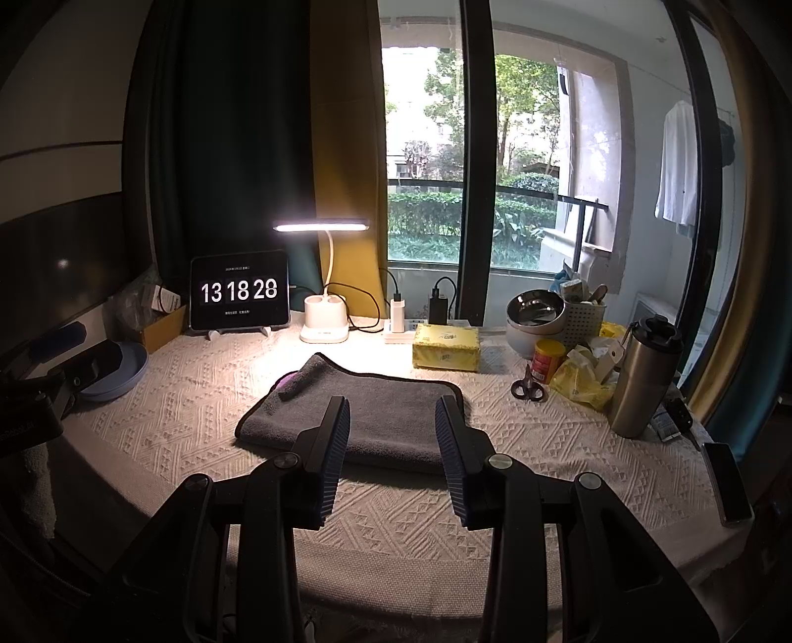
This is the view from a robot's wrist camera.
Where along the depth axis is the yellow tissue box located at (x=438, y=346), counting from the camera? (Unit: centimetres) about 53.0 cm
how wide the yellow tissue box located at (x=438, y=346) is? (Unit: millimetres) about 118 mm
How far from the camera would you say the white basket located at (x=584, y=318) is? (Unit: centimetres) about 53.4 cm
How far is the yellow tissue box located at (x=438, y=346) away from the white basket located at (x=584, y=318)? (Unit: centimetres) about 31.5 cm
